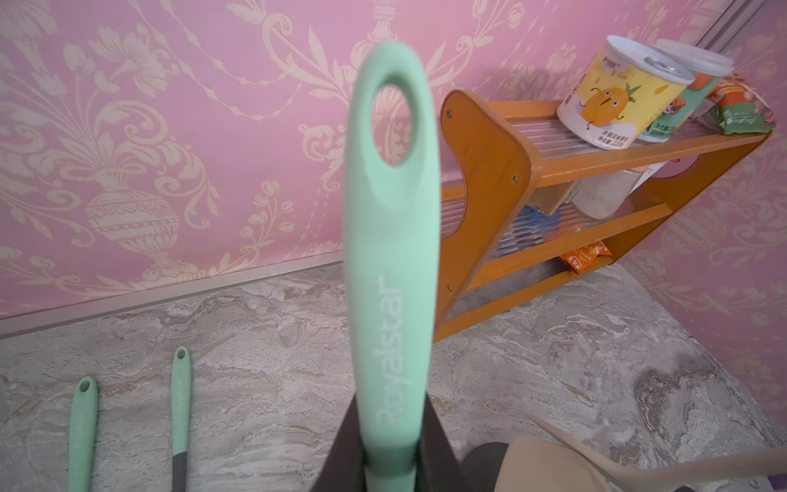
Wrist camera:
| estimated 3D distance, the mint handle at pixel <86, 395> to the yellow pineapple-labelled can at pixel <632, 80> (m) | 0.59 |
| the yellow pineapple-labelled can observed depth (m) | 0.22 |
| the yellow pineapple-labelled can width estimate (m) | 0.07 |
